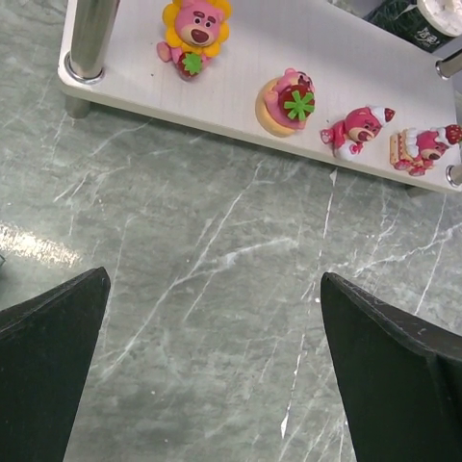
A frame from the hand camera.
To line up with the pink bear sweet at (347, 135), the gripper must shift right.
The fingertips would draw even with the pink bear sweet at (347, 135) after a forward move of 23.9 centimeters.
For the fingertips to be even with the sunflower bear figurine at (197, 29), the arm must advance 23.1 centimeters.
The left/right gap between the gripper fingers and the sunflower bear figurine at (197, 29) measures 2.1 centimeters to the left.
